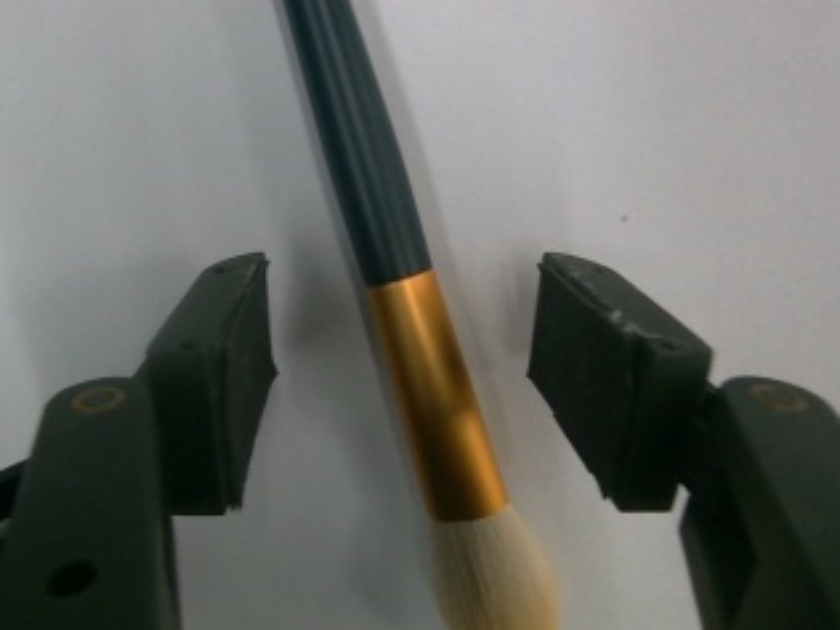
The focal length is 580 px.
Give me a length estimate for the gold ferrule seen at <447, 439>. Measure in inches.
1.8 inches
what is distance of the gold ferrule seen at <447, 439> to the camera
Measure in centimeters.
10.2 centimeters
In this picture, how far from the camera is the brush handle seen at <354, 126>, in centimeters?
9.9 centimeters
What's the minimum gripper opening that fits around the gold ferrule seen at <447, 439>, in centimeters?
1.4 centimeters
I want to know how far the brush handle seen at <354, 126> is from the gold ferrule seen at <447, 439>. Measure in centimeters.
5.7 centimeters
